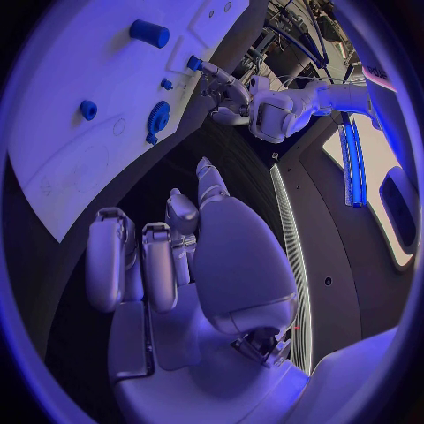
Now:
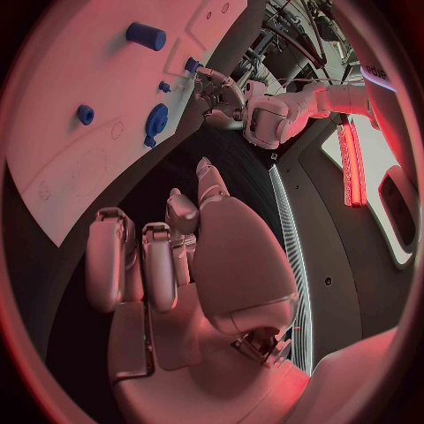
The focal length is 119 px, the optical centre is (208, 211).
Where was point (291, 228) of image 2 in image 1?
[292, 227]
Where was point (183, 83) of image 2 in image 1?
[185, 81]
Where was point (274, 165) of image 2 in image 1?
[275, 164]
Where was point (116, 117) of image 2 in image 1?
[118, 113]
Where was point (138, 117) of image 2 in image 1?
[140, 114]
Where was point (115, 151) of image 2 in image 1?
[117, 147]
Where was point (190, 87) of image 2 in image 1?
[192, 84]
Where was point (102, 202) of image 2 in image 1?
[104, 198]
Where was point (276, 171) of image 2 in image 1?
[277, 170]
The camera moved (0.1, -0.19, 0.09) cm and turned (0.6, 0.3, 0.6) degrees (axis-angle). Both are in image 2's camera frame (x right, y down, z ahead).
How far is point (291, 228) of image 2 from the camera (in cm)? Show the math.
Same point in image 1: (292, 227)
Lens distortion: too large to triangulate
Depth ≈ 189.1 cm
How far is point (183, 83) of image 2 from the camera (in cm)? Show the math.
Same point in image 1: (185, 81)
Lens distortion: too large to triangulate
Depth ≈ 20.7 cm
